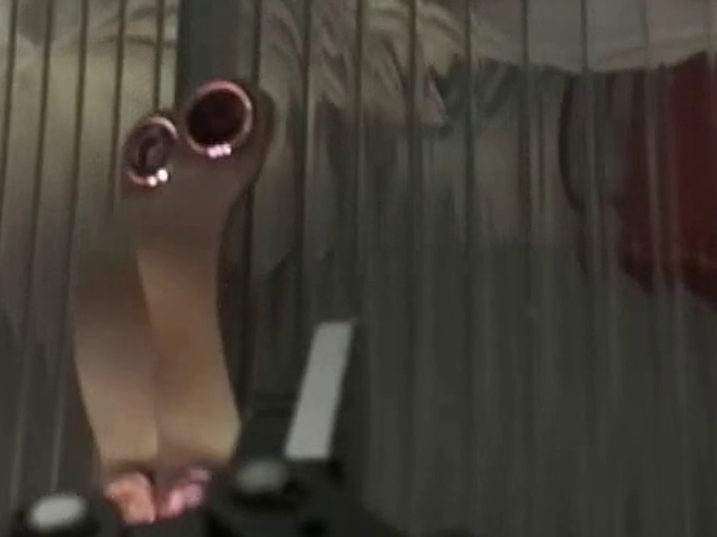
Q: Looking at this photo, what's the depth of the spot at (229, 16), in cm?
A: 27.0
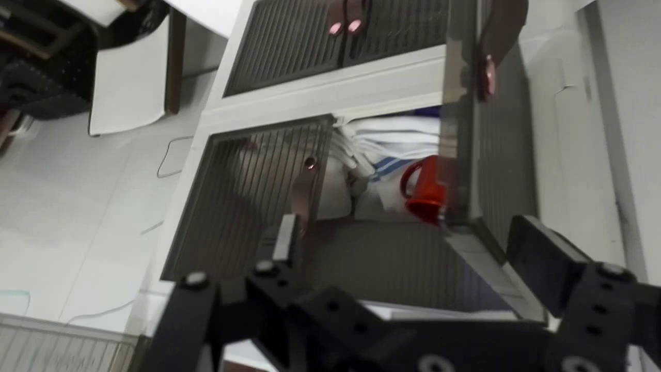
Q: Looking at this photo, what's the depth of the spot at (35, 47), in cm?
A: 139.0
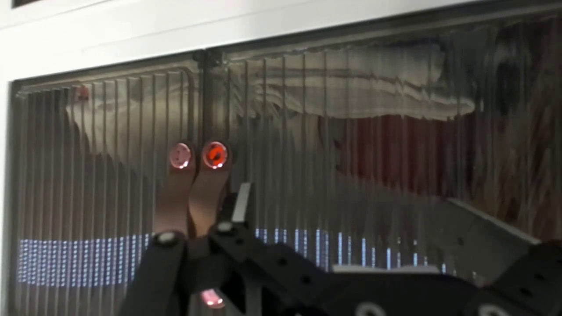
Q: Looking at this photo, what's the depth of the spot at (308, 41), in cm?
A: 18.8
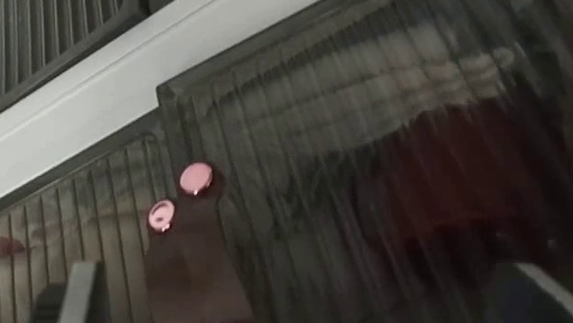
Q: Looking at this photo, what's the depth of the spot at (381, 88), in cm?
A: 33.7
